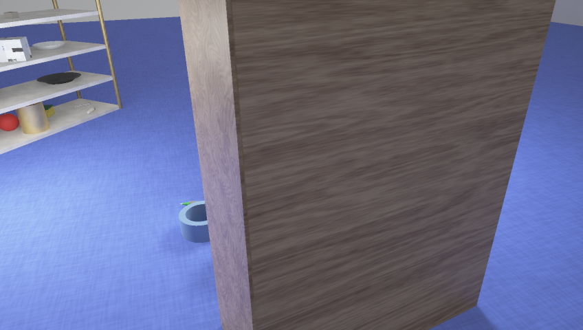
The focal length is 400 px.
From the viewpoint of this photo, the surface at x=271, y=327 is 51.3 cm away.
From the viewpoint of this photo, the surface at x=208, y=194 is 56.8 cm away.
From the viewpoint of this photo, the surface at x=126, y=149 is 140.8 cm away.
